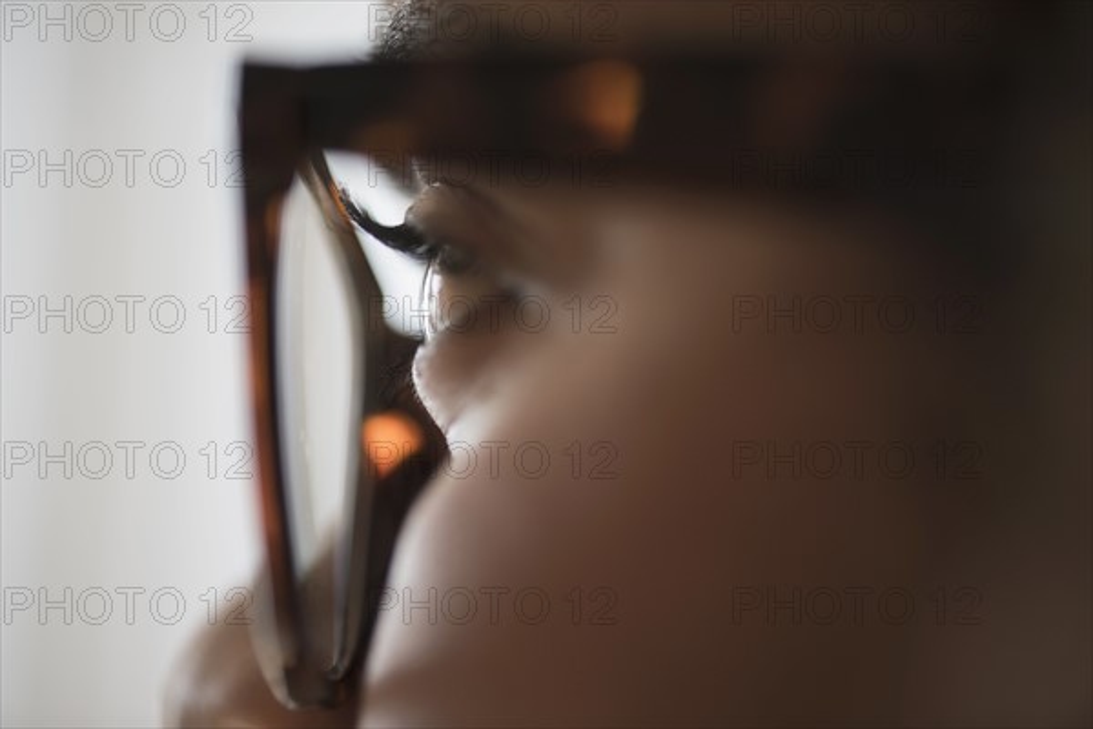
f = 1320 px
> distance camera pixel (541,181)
9.7 centimetres.
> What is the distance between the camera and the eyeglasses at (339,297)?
10.6 centimetres.
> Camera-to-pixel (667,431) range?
9.3 centimetres.
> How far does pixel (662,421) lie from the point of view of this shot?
9.3 centimetres.
